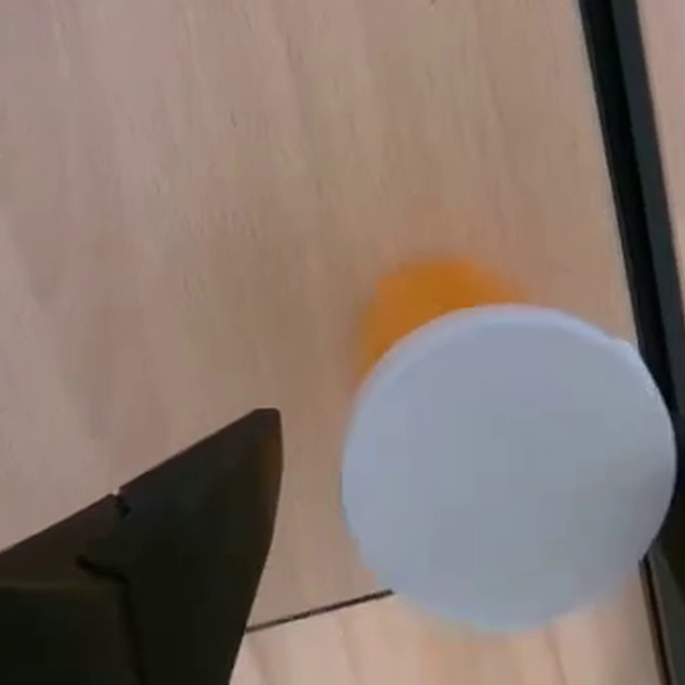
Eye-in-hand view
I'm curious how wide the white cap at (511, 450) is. 0.043 meters
